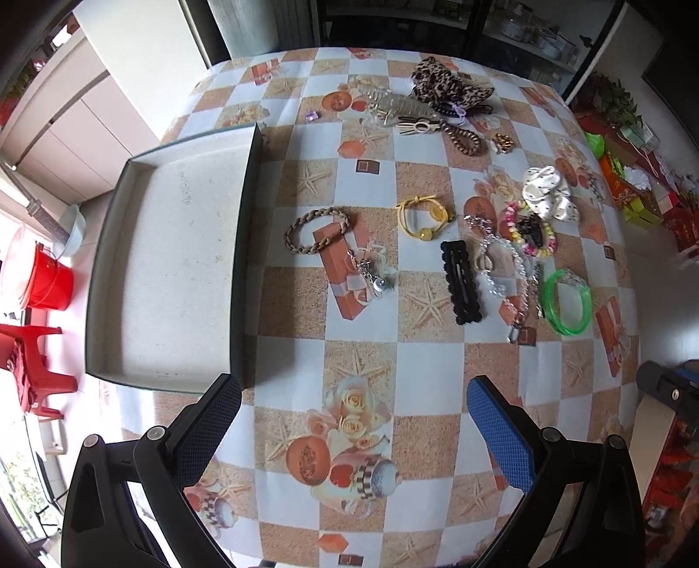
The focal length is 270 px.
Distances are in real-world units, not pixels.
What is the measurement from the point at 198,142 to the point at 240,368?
0.278 m

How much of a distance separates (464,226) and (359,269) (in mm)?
119

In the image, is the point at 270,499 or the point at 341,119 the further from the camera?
the point at 341,119

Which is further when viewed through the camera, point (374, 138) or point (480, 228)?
point (374, 138)

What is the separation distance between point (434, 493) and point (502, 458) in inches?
7.41

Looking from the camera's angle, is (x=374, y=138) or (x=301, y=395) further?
(x=374, y=138)

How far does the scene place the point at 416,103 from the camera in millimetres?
270

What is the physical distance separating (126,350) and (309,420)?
0.224m

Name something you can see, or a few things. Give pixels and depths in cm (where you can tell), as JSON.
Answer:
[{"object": "tray", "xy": [174, 244], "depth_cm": 24.7}, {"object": "bangle", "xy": [565, 301]}, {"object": "counter", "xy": [432, 362], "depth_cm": 22.9}]

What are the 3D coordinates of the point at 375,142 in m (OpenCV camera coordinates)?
(0.027, -0.184, 0.279)

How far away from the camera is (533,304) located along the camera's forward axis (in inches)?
9.37

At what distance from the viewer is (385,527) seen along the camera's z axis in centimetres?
19.4

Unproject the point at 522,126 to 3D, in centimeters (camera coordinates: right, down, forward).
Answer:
(26.3, -26.8, 29.3)

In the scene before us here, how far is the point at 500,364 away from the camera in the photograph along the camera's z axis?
0.227 metres

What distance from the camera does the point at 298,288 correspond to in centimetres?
24.4

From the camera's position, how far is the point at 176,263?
0.243 m

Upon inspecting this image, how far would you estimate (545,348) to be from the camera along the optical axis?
22.8 centimetres

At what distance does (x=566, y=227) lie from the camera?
0.256 meters
